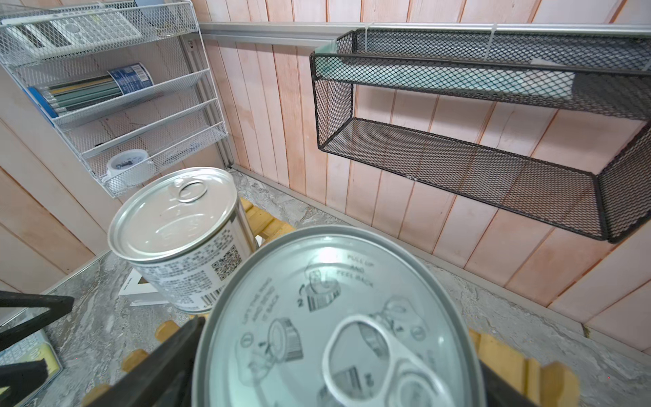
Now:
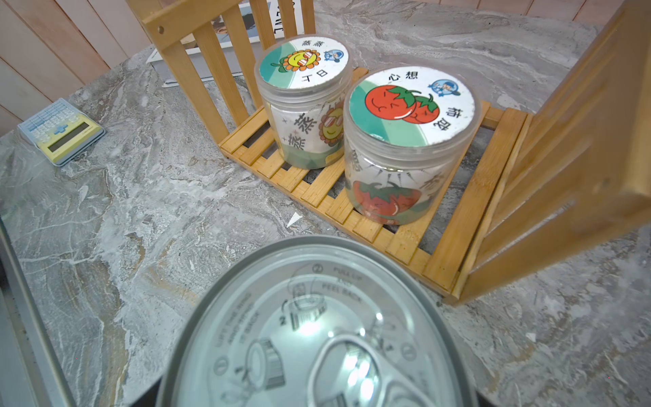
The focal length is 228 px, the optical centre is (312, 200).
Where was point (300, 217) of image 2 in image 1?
out of view
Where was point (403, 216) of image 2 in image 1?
out of view
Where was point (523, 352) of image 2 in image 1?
out of view
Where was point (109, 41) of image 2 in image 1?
[94, 235]
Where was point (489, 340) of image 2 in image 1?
out of view
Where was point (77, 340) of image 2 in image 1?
out of view
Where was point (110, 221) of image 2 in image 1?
out of view
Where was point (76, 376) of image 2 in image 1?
out of view
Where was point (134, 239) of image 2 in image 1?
out of view
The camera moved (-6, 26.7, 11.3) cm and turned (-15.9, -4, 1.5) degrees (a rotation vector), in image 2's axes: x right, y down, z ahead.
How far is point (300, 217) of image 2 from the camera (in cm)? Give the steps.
In image 1: out of view, so can't triangulate
Depth by eye ≈ 24.2 cm
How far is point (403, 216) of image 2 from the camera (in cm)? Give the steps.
In image 1: out of view, so can't triangulate
Depth by eye ≈ 18.6 cm
